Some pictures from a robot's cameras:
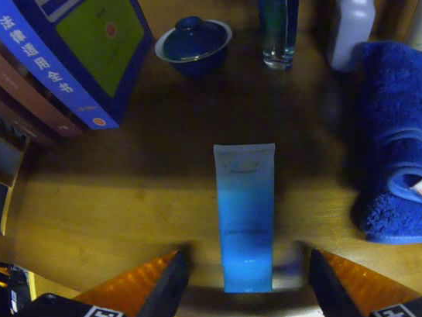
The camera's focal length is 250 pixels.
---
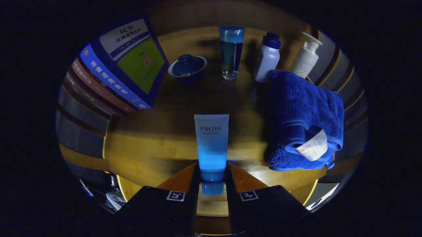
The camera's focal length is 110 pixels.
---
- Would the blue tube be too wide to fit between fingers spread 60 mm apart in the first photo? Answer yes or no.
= No.
